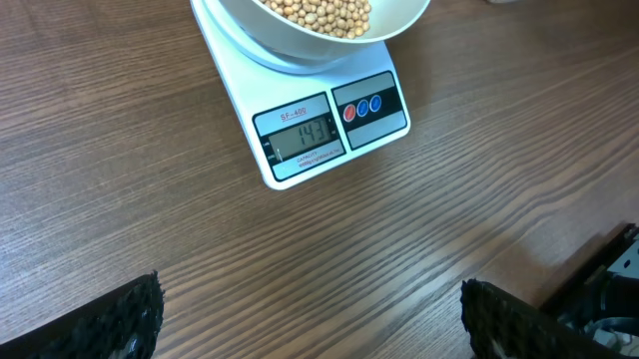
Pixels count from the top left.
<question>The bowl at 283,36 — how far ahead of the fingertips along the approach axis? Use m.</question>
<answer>0.138 m</answer>
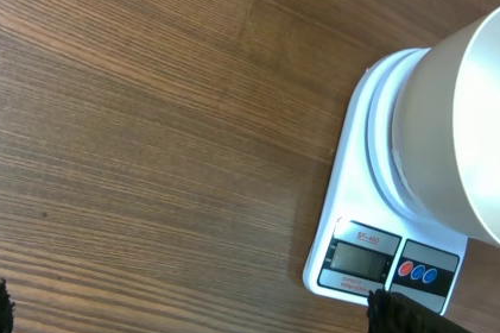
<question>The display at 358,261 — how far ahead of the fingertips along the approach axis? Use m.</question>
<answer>0.167 m</answer>
